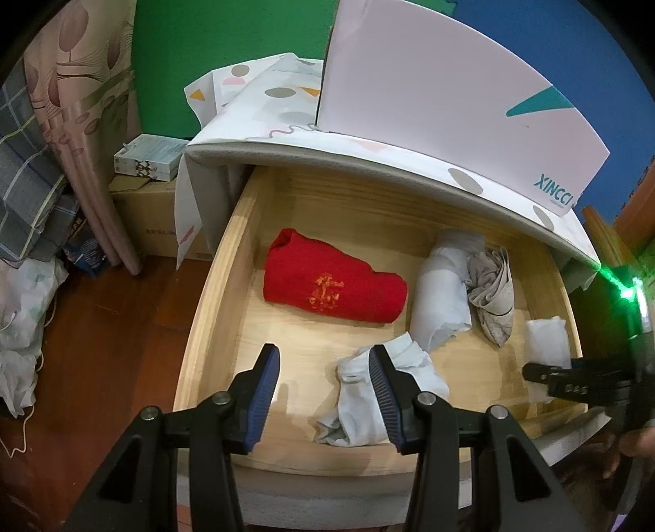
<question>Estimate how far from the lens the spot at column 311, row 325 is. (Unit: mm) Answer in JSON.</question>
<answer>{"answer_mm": 232}</answer>
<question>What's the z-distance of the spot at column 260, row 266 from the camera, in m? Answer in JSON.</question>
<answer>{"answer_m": 0.255}</answer>
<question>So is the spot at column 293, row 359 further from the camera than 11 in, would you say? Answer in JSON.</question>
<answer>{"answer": false}</answer>
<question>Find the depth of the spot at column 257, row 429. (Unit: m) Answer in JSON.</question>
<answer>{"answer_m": 0.072}</answer>
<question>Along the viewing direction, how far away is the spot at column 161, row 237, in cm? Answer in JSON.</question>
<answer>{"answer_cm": 51.9}</answer>
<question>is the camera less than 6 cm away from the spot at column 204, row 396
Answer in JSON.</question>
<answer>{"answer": false}</answer>
